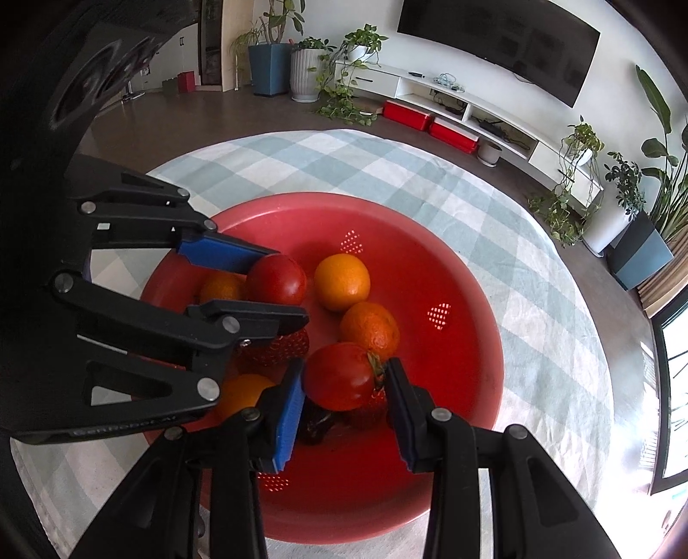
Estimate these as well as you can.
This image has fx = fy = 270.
distance camera to the point at (292, 224)	0.172 metres.
distance the point at (517, 268) to the point at (253, 164)	0.330 metres.
the point at (474, 418) camera distance	0.104 metres.
the point at (253, 164) depth	0.278 metres.
distance from camera to the point at (317, 474)	0.110 metres.
